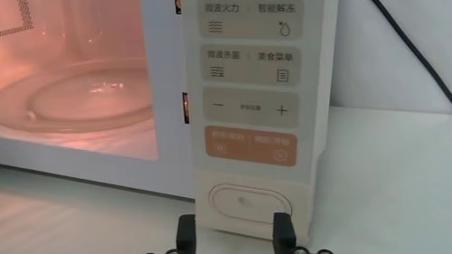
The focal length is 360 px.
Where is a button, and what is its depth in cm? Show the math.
Location: (237, 202)
Opposite edges: (209, 198), (291, 210)
Size in the image = sqrt((291 - 209)^2 + (210 - 198)^2) = 83 px
Real size: about 5.8 cm
Depth = focal length * real size / size in the image = 360 * 5.8 / 83 = 25.2 cm
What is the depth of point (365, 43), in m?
0.477
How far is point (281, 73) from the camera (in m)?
0.204
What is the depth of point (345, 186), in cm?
33.7
